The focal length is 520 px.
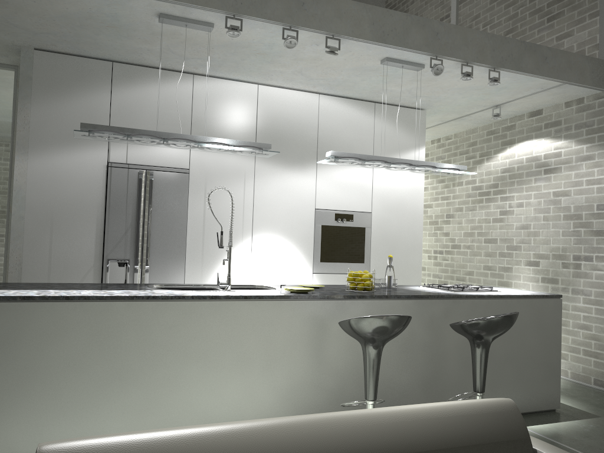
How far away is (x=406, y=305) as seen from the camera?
387 cm

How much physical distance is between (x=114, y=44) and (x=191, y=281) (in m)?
2.28

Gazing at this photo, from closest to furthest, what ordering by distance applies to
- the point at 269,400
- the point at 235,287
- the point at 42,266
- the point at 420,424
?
the point at 420,424, the point at 269,400, the point at 235,287, the point at 42,266

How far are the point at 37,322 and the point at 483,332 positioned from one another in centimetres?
271

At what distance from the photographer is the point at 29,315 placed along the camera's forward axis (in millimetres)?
2940

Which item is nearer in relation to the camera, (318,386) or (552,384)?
(318,386)

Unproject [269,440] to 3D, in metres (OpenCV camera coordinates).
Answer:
(-0.11, 0.71, 1.73)

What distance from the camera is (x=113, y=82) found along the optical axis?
493 centimetres

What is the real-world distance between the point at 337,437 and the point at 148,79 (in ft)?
13.8

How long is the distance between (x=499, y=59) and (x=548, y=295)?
216cm

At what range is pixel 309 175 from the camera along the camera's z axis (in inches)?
223

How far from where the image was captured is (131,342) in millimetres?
3139

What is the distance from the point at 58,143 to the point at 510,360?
171 inches

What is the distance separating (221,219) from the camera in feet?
17.4

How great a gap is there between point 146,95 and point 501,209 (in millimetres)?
4397

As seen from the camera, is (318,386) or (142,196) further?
(142,196)

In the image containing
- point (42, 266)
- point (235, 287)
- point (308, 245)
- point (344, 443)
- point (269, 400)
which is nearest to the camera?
point (344, 443)

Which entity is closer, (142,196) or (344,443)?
(344,443)

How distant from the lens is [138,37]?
436cm

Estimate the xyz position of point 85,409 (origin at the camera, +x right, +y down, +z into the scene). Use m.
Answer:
(-1.26, 1.06, 3.04)

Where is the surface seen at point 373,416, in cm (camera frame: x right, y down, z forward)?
(26, 69, 191)

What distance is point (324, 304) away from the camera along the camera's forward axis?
3621 mm

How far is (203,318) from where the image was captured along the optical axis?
3.31 metres
